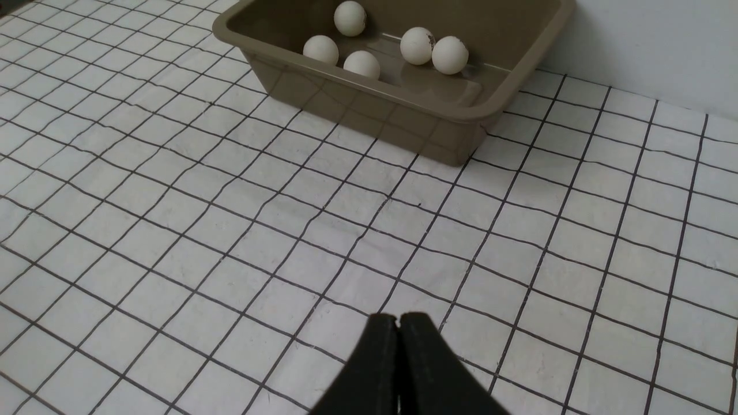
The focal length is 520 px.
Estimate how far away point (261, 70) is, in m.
0.547
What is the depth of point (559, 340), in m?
0.385
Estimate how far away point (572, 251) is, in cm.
43.7
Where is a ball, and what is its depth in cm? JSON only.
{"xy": [418, 41], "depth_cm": 59.3}
